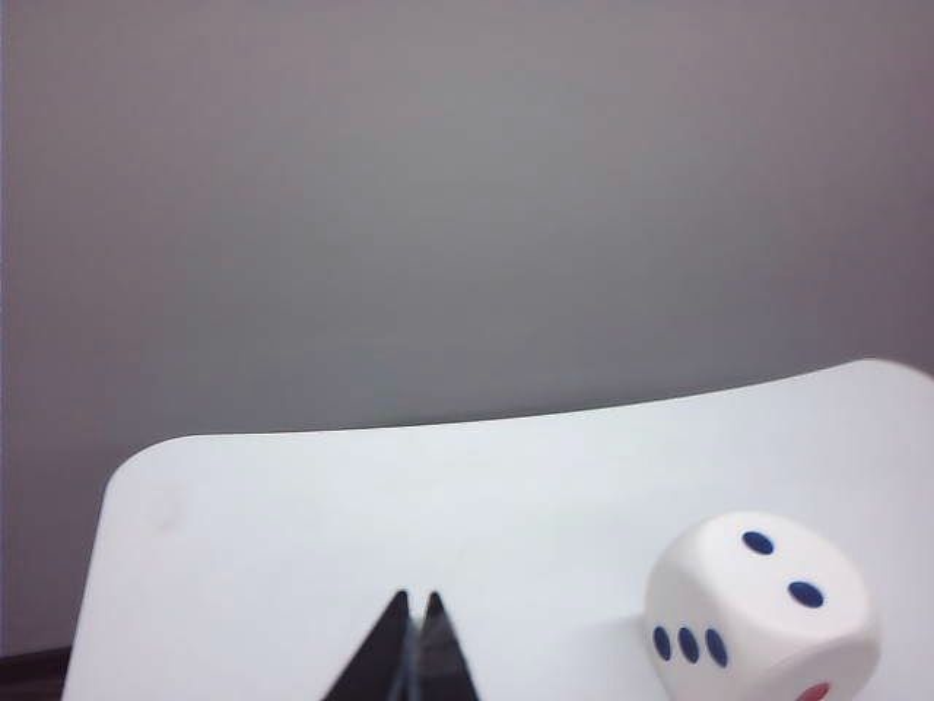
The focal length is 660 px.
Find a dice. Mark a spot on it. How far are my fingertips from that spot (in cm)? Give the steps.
Where the fingertips would meet: pixel (414, 618), depth ≈ 9.5 cm
Dice: pixel (759, 611), depth ≈ 28.6 cm
Ahead = object depth - fingertip depth = 28.6 - 9.5 = 19.1 cm
Right of the fingertips ≈ 13.0 cm
Down from the fingertips ≈ 7.3 cm
Total distance = √(ahead² + right² + down²) = √(19.1² + 13.0² + 7.3²) = 24.2 cm
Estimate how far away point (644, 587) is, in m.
0.394
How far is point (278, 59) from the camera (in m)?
0.659
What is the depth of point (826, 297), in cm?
104.4
